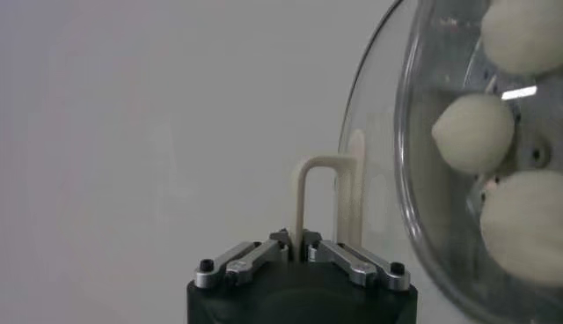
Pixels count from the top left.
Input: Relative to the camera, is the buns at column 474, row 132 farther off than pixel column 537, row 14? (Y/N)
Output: Y
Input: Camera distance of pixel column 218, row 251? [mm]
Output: The camera is 533 millimeters from pixel column 218, row 251.
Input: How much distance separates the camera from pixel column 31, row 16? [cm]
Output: Somewhere near 54.7 centimeters.
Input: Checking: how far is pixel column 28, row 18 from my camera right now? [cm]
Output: Somewhere near 54.7 centimeters.
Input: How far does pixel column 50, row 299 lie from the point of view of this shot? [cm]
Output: I'd say 55.2 centimeters.
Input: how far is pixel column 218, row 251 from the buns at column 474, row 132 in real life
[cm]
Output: Estimated: 44.5 centimeters.
